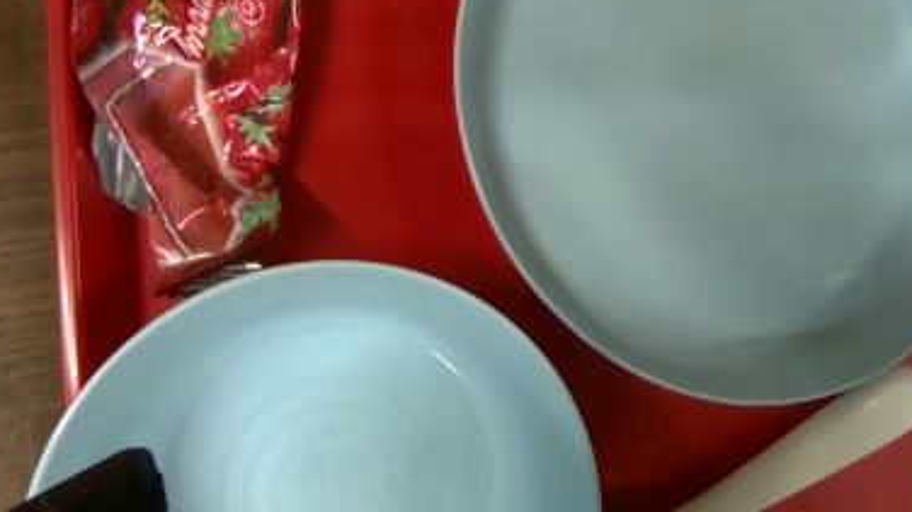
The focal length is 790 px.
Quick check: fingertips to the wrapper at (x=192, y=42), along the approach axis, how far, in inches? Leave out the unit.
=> 4.9
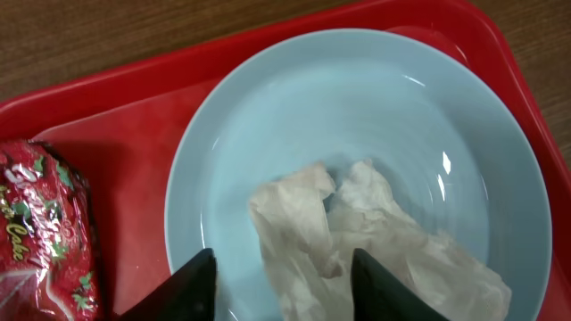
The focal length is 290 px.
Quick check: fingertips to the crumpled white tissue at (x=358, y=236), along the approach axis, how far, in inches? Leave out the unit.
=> 1.1
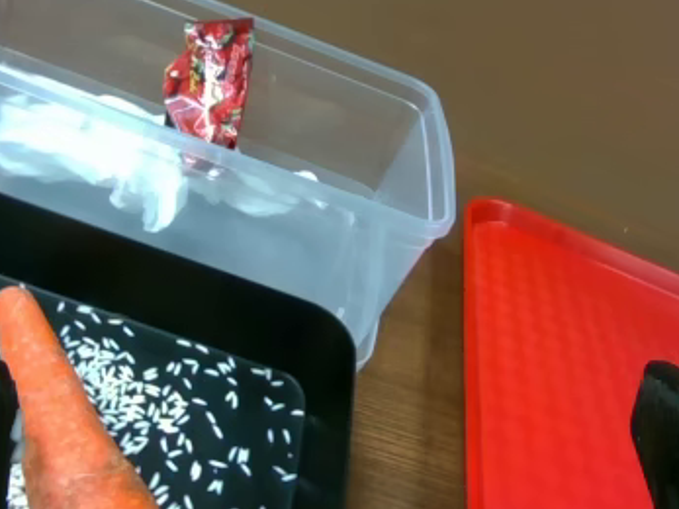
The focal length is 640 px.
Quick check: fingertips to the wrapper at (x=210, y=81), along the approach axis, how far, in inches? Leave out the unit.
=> 12.7
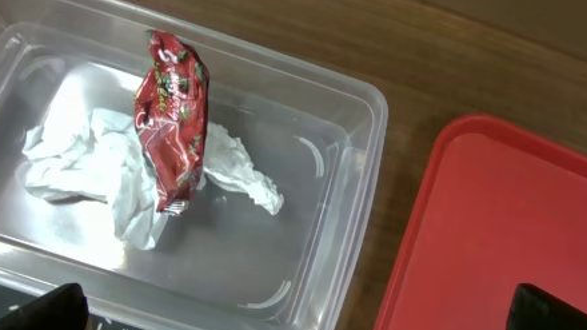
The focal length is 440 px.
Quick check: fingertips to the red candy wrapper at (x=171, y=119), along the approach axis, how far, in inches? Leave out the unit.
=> 8.7
